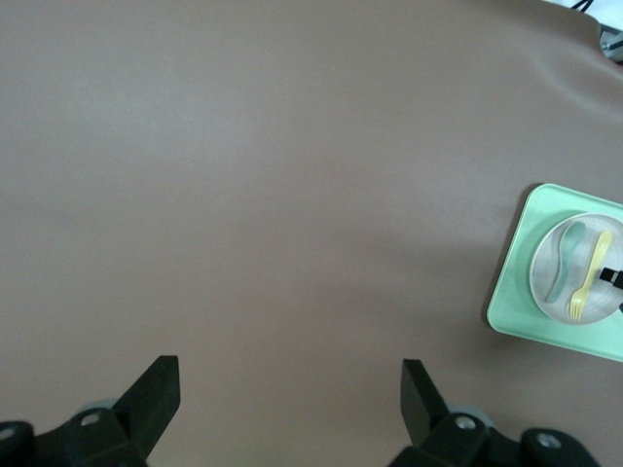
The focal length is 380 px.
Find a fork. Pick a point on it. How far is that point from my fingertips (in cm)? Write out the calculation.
Where the fingertips would meet: at (290, 380), depth ~ 16.4 cm
Fork: at (578, 299), depth ~ 64.5 cm
Forward = object depth - fingertip depth = 64.5 - 16.4 = 48.1 cm
Right of the fingertips ~ 46.6 cm
Down from the fingertips ~ 4.4 cm
Straight-line distance = sqrt(forward**2 + right**2 + down**2) = sqrt(48.1**2 + 46.6**2 + 4.4**2) = 67.1 cm
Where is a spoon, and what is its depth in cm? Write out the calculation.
Position in the image: (571, 237)
Opposite edges: (546, 301), (578, 222)
Size in the image = sqrt((578 - 546)**2 + (301 - 222)**2) = 85 px
Actual size ~ 14.4 cm
Depth = focal length * actual size / size in the image = 380 * 14.4 / 85 = 64.4 cm
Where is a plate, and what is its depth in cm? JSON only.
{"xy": [604, 299], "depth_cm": 65.1}
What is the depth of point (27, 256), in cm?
58.7
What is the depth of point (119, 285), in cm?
60.4
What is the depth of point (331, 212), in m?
0.611
